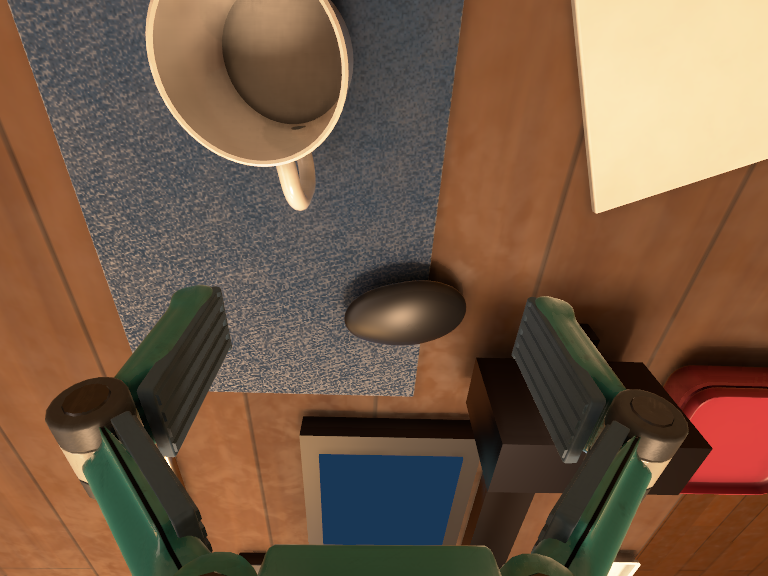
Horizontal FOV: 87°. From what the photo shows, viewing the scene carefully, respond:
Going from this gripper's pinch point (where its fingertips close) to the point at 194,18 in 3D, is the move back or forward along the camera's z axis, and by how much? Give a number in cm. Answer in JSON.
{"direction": "forward", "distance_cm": 7.5}

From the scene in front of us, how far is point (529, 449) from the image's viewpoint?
0.996ft

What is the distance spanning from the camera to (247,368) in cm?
40.9

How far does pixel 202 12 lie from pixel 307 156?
0.304 ft

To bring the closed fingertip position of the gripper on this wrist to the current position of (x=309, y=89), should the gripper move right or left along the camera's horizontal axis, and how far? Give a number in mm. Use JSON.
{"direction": "left", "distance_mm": 47}

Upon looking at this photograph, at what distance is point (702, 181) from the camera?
321mm

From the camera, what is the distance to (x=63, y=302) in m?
0.371

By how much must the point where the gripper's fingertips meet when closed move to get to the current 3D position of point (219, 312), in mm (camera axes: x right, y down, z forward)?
(-48, -3, -9)

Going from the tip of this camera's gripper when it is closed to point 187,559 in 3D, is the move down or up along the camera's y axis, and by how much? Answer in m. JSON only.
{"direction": "down", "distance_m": 0.035}

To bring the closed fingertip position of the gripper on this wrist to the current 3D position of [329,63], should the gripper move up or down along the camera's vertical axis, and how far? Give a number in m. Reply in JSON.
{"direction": "up", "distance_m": 0.156}

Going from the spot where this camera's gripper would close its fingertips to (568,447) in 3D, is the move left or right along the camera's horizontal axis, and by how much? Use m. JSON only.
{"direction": "right", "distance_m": 0.050}

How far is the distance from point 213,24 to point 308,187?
10.5cm

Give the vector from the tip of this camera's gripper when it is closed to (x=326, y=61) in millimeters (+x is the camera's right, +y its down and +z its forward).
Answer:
(-34, -157, 127)

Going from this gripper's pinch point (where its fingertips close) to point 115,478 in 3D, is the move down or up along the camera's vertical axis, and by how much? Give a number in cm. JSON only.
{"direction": "down", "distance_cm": 2.6}

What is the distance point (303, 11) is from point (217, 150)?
11.4 cm

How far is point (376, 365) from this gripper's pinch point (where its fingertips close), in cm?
28.2

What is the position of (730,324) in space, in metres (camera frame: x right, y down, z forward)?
(0.337, 0.035, 0.397)

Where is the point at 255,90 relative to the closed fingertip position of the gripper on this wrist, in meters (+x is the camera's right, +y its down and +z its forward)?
(-0.082, -0.142, 0.135)

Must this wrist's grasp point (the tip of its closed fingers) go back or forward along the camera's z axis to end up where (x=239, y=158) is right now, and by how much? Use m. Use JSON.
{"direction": "forward", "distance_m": 0.071}

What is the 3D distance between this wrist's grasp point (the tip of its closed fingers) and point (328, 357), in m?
0.278
